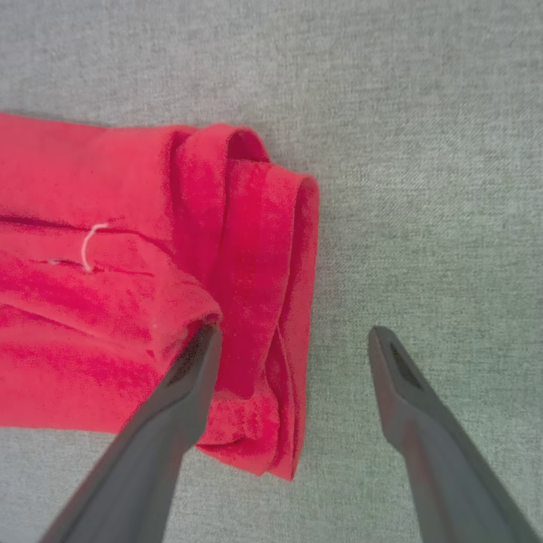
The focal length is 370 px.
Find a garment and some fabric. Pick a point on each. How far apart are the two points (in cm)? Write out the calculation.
Garment: pixel (50, 240), depth: about 12.4 cm
Fabric: pixel (529, 136), depth: about 11.5 cm
Offset across the image: about 16.0 cm
Depth offset = 12.4 - 11.5 = 0.9 cm
Distance = sqrt(offset across the image^2 + depth offset^2) = sqrt(16.0^2 + 0.9^2) = 16.0 cm
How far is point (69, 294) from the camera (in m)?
0.129
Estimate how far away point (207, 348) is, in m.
0.092
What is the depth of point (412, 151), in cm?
12.1
